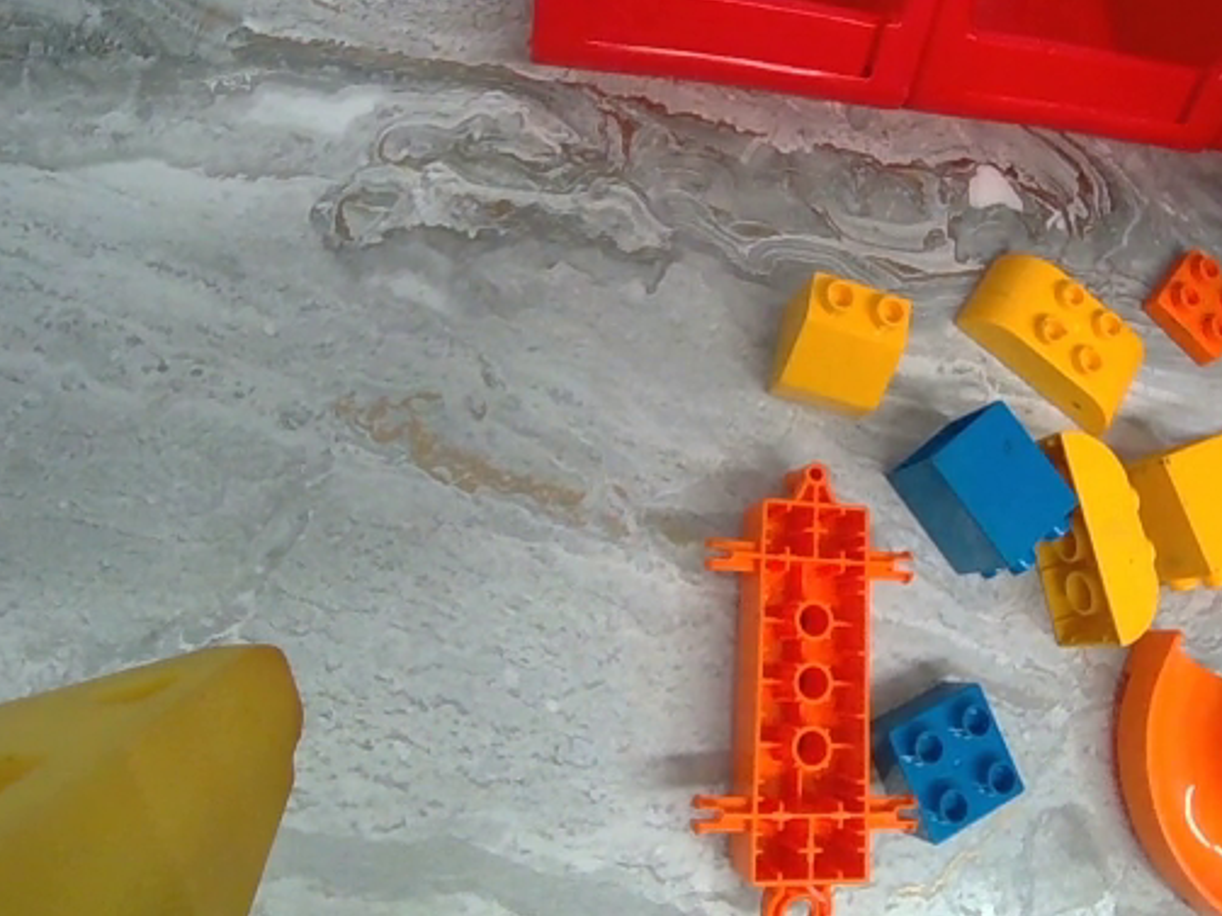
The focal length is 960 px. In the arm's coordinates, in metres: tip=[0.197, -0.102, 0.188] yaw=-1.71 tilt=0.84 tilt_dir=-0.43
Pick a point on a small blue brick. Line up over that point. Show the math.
Small blue brick: pixel (941, 751)
Going straight down, the gripper lands at: (569, 688)
Offset right in the picture: about 0.098 m
Offset up in the picture: about -0.017 m
Picture right, in the arm's axes = (cos(yaw), sin(yaw)) = (cos(-1.71), sin(-1.71)) = (-0.139, -0.990)
Picture up, in the arm's axes = (-sin(yaw), cos(yaw)) = (0.990, -0.139)
Move = offset right * picture right + offset up * picture up = 0.098 * (-0.139, -0.990) + (-0.017) * (0.990, -0.139) = (-0.030, -0.095) m
Goal = tip + move = (0.197, -0.102) + (-0.030, -0.095) = (0.167, -0.197) m
Distance to move = sqrt((-0.030)^2 + (-0.095)^2) = 0.100 m
Already lined up (within 0.02 m)? 0.100 >= 0.02, so no
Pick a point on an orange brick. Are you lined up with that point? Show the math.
Orange brick: pixel (1198, 307)
Going straight down, the gripper lands at: (569, 688)
Offset right in the picture: about 0.215 m
Offset up in the picture: about 0.128 m
Picture right, in the arm's axes = (cos(yaw), sin(yaw)) = (cos(-1.71), sin(-1.71)) = (-0.139, -0.990)
Picture up, in the arm's axes = (-sin(yaw), cos(yaw)) = (0.990, -0.139)
Move = offset right * picture right + offset up * picture up = 0.215 * (-0.139, -0.990) + 0.128 * (0.990, -0.139) = (0.097, -0.231) m
Goal = tip + move = (0.197, -0.102) + (0.097, -0.231) = (0.294, -0.333) m
Distance to move = sqrt(0.097^2 + (-0.231)^2) = 0.251 m
Lined up (within 0.02 m)? 0.251 >= 0.02, so no
